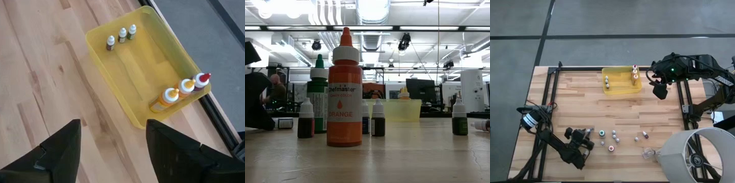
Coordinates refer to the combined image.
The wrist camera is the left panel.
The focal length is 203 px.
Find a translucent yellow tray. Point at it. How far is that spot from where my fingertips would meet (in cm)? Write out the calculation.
Where the fingertips would meet: at (118, 130), depth ≈ 10.9 cm
Translucent yellow tray: at (174, 63), depth ≈ 51.2 cm
Forward = object depth - fingertip depth = 51.2 - 10.9 = 40.3 cm
Right of the fingertips ≈ 18.0 cm
Down from the fingertips ≈ -9.9 cm
Total distance = √(forward² + right² + down²) = √(40.3² + 18.0² + (-9.9)²) = 45.2 cm
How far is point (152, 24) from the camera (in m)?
0.52
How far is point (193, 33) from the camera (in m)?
1.56
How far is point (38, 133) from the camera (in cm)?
45.2
